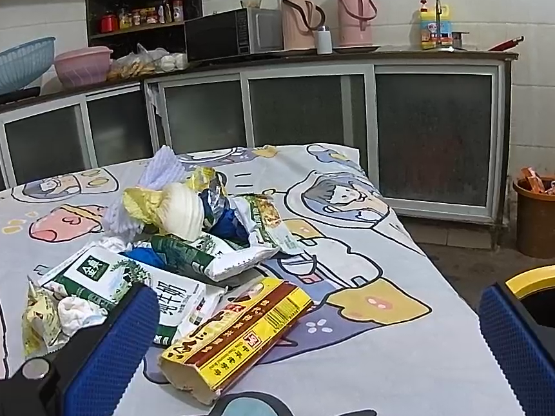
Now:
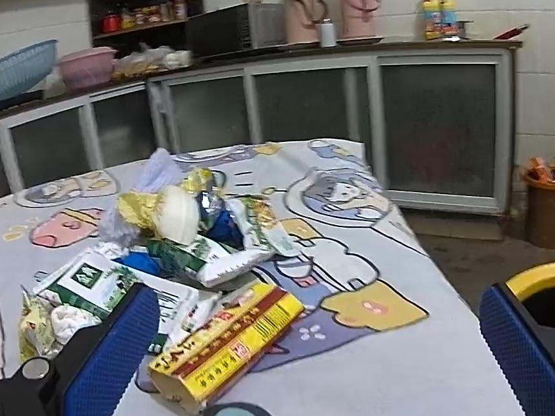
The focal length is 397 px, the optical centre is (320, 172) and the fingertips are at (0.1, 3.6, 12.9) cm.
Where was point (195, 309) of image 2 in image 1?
[203, 303]
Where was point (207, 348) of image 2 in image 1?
[220, 338]
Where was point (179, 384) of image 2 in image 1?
[193, 373]
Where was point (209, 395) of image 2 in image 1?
[223, 383]
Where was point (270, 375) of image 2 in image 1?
[280, 366]
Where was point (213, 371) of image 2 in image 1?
[226, 360]
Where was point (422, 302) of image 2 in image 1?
[424, 299]
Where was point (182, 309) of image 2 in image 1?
[189, 302]
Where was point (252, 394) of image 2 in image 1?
[263, 384]
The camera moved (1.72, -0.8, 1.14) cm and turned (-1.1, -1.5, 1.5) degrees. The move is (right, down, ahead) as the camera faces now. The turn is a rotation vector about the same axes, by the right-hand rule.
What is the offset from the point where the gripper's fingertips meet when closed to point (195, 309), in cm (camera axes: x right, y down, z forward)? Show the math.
Match in image 1: (203, 303)
Lens distortion: too large to triangulate
Depth by eye ≈ 32.6 cm
Right of the camera ≈ -11.1 cm
Down from the camera ≈ 12.2 cm
Offset = (right, down, depth) - fingertips = (-11.1, 12.2, 32.6) - (0.1, 3.6, 12.9) = (-11.2, 8.6, 19.7) cm
Between the fingers? no
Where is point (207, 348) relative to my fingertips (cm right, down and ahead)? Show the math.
Match in image 1: (220, 338)
Lens distortion: too large to triangulate
Depth by eye ≈ 24.1 cm
Right of the camera ≈ -7.6 cm
Down from the camera ≈ 11.8 cm
Offset = (right, down, depth) - fingertips = (-7.6, 11.8, 24.1) - (0.1, 3.6, 12.9) = (-7.7, 8.2, 11.2) cm
Between the fingers? no
